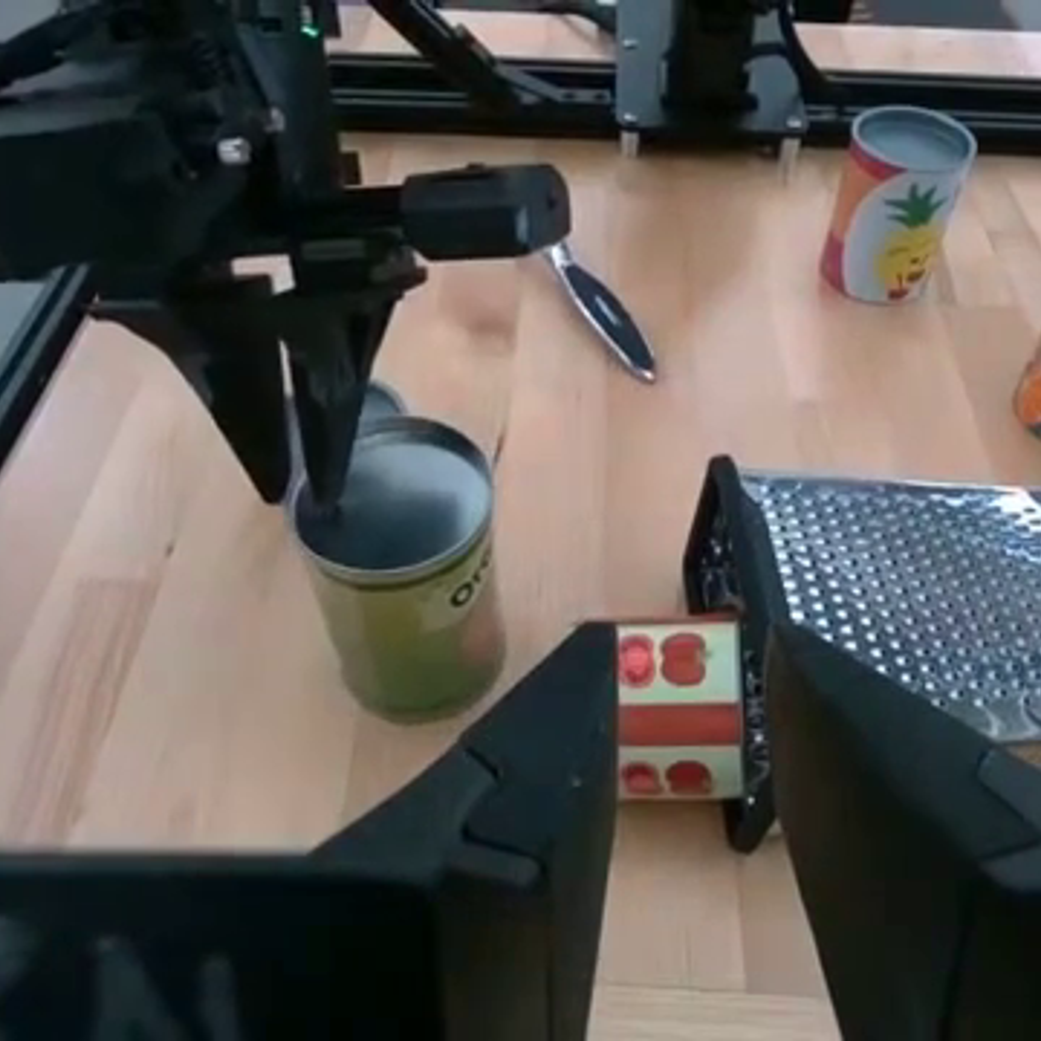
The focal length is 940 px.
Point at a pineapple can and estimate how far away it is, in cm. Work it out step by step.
Pixel: (912, 148)
Edges: (873, 301), (921, 110)
Size in the image = √((921 − 873)² + (301 − 110)²) = 197 px
Physical size ≈ 10.1 cm
Depth = focal length × physical size / size in the image = 940 × 10.1 / 197 = 48.2 cm
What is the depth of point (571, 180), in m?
0.603
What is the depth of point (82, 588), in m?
0.396
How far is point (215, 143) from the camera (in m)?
0.214
